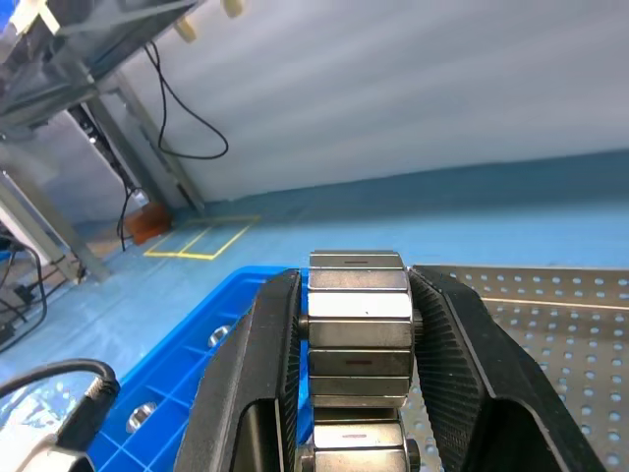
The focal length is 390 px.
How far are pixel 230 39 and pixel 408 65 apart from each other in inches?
12.77

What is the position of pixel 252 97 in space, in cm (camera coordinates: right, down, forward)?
(-11.1, -26.7, 74.9)

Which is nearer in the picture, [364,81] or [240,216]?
[364,81]

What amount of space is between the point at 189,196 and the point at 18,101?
39.9 cm

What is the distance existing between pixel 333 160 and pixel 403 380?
68.8 centimetres

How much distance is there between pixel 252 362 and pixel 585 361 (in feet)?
1.047

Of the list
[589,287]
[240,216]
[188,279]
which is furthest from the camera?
[240,216]

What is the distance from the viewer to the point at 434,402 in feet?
0.257

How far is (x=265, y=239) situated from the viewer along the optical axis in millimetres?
698

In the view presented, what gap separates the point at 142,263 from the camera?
33.98 inches

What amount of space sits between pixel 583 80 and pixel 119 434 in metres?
0.656

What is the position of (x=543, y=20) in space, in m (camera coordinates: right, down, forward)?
(0.276, -0.255, 0.453)

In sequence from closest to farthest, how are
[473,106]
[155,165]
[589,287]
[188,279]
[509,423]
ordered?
[509,423], [589,287], [473,106], [188,279], [155,165]

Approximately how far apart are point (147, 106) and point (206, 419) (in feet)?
3.201

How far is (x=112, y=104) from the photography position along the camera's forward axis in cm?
95.3

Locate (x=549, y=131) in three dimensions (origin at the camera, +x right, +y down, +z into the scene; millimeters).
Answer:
(327, -143, 523)

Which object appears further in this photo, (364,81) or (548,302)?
(364,81)

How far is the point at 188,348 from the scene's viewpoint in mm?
433

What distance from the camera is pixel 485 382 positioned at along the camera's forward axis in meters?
0.061

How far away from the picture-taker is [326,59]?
2.045 feet

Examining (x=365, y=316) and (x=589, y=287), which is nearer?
(x=365, y=316)

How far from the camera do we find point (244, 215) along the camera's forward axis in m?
0.845

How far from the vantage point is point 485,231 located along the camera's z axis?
1.504 feet
